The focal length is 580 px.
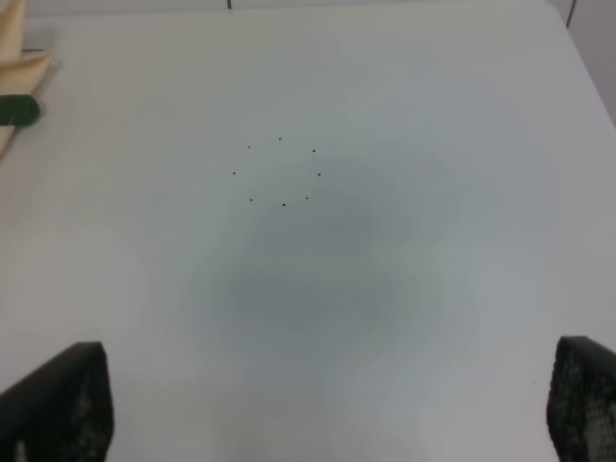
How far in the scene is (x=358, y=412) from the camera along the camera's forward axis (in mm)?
375

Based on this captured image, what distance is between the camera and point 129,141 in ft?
1.826

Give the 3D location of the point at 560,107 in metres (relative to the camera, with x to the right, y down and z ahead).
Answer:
(0.241, -0.120, 0.570)

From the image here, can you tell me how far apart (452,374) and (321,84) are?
340 millimetres

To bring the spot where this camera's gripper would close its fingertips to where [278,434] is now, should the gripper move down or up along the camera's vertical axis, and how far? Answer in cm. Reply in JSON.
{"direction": "down", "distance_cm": 9.7}

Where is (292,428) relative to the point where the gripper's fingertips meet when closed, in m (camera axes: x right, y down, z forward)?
(-0.014, 0.094, 0.250)

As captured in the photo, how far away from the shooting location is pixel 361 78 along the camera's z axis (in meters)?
0.612

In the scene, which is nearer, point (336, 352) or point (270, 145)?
point (336, 352)

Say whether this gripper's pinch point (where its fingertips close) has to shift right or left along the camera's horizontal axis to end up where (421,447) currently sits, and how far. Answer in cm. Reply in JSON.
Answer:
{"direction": "right", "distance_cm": 6.5}

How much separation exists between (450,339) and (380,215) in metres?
0.124

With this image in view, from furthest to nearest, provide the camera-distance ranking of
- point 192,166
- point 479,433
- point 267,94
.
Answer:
point 267,94 → point 192,166 → point 479,433

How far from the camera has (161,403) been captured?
0.384 meters

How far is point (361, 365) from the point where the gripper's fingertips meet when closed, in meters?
0.285

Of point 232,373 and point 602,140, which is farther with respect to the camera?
point 602,140

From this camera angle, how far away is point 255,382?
39.1 centimetres

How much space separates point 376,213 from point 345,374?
149 mm

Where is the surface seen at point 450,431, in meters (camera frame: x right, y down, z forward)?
(0.087, 0.124, 0.365)

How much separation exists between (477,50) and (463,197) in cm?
22.8

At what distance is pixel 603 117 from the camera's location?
0.560 metres

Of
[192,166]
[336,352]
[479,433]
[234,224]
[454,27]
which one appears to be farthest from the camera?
[454,27]

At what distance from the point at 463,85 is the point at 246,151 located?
23.3cm

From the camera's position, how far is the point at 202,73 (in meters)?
0.625

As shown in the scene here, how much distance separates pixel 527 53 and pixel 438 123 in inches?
6.26

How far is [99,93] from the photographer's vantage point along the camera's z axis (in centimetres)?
60.6

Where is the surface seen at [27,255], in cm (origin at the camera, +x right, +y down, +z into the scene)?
(-22.4, 1.9, 46.9)

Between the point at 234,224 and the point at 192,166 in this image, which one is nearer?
the point at 234,224

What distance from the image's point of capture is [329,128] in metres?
0.561
